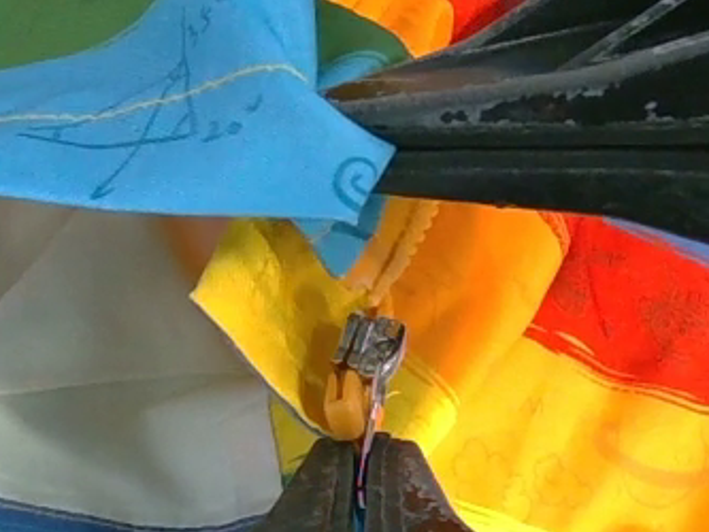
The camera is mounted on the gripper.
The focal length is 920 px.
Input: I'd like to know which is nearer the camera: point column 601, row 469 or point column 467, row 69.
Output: Point column 467, row 69.
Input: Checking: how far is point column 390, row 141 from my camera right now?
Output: 12.6 centimetres.
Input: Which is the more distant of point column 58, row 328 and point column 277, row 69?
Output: Point column 58, row 328.
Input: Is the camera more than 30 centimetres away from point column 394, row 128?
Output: No.
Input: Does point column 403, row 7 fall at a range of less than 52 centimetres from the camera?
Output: Yes.
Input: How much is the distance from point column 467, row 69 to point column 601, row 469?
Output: 18.3 centimetres.
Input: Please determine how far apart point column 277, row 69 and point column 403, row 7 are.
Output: 14.7 centimetres.
